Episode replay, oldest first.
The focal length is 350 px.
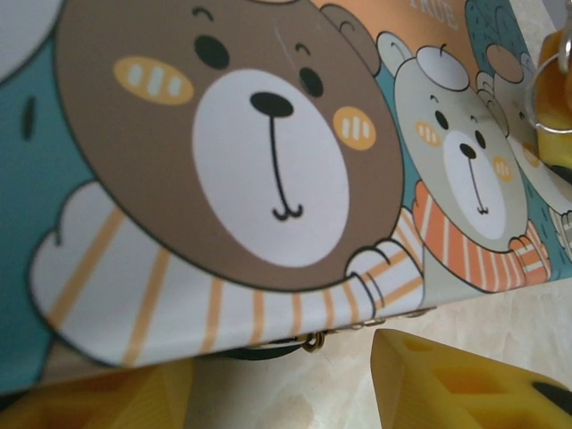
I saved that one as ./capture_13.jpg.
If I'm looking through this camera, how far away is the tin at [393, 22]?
6.8 cm
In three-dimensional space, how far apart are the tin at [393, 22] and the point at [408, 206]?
3.9 cm
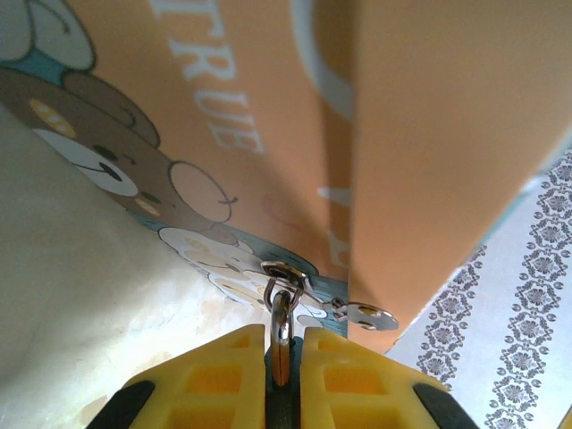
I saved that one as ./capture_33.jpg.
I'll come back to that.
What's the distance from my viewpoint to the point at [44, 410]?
8.1 cm
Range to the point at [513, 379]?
62.7 cm
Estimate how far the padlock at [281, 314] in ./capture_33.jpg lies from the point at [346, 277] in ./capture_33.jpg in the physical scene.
1.9 cm
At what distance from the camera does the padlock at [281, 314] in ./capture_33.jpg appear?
8.4 cm
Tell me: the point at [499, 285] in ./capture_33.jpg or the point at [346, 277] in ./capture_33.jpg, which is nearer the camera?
the point at [346, 277] in ./capture_33.jpg
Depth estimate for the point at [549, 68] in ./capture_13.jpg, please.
6.5 cm
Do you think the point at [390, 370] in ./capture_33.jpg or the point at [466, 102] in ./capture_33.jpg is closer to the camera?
the point at [466, 102] in ./capture_33.jpg
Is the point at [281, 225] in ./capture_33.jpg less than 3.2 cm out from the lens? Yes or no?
no
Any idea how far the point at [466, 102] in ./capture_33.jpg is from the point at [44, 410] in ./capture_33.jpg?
10.4 cm
